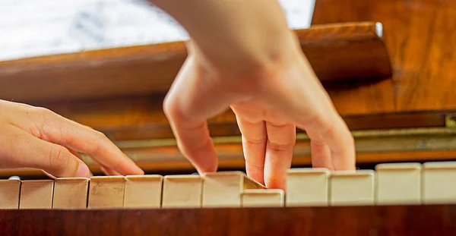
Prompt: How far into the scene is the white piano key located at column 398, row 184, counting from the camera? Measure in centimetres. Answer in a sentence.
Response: Measured from the camera, the white piano key located at column 398, row 184 is 45.0 cm away.

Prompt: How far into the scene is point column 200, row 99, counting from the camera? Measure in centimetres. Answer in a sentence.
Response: Measured from the camera, point column 200, row 99 is 46.1 cm away.

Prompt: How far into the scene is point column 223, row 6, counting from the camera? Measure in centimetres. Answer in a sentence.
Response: Measured from the camera, point column 223, row 6 is 42.1 cm away.

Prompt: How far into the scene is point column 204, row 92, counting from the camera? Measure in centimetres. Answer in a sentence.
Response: Measured from the camera, point column 204, row 92 is 45.6 cm away.

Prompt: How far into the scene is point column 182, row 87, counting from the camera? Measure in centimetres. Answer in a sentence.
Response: Measured from the camera, point column 182, row 87 is 46.6 cm away.

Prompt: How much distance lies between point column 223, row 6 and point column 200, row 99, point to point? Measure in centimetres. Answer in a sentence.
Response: Taking depth into account, point column 223, row 6 and point column 200, row 99 are 6.1 cm apart.

